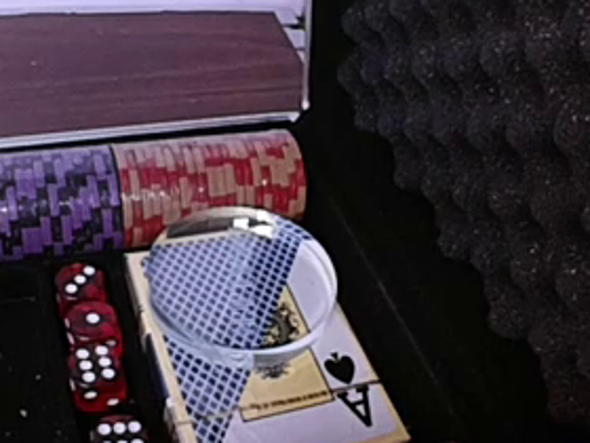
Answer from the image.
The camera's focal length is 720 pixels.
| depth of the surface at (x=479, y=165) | 207 millimeters. |
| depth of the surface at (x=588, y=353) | 172 millimeters. |
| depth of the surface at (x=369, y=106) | 262 millimeters. |
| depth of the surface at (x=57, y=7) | 418 millimeters. |
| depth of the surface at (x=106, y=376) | 207 millimeters. |
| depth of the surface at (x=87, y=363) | 209 millimeters. |
